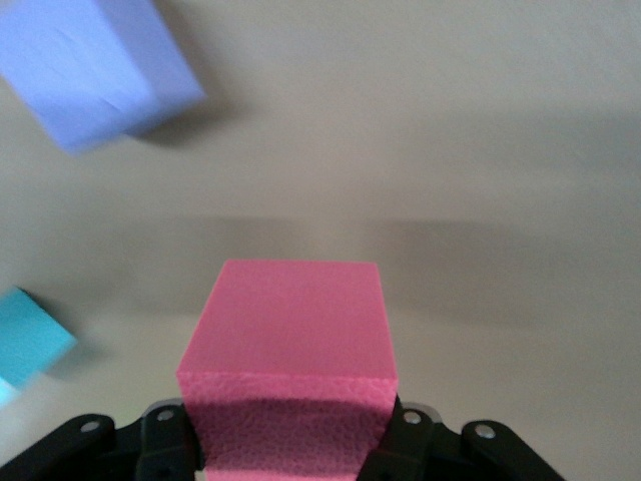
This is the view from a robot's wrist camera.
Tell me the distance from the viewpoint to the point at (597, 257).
Approx. 249 millimeters.
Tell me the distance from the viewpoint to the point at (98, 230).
Approx. 272 millimeters.
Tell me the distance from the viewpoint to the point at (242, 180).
Approx. 249 millimeters.
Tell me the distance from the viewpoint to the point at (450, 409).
Approx. 314 millimeters.
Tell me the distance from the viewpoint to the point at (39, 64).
Approx. 172 millimeters.
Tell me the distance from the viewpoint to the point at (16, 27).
Approx. 166 millimeters.
